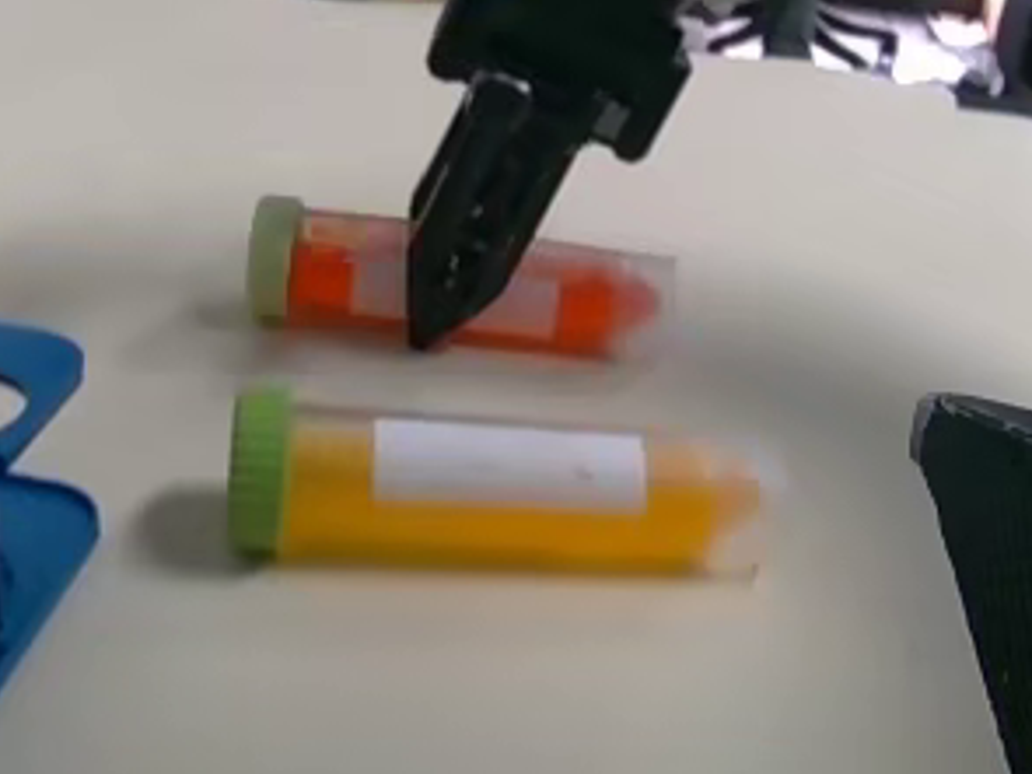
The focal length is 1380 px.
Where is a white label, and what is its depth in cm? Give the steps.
Location: (425, 460)
Opposite edges: (377, 460), (646, 472)
Size in the image = sqrt((646 - 377)^2 + (472 - 460)^2) = 269 px
Physical size ≈ 5.6 cm
Distance from the camera = focal length * physical size / size in the image = 1380 * 5.6 / 269 = 28.7 cm
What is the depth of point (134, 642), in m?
0.26
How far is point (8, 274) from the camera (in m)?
0.41
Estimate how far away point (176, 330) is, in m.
0.38
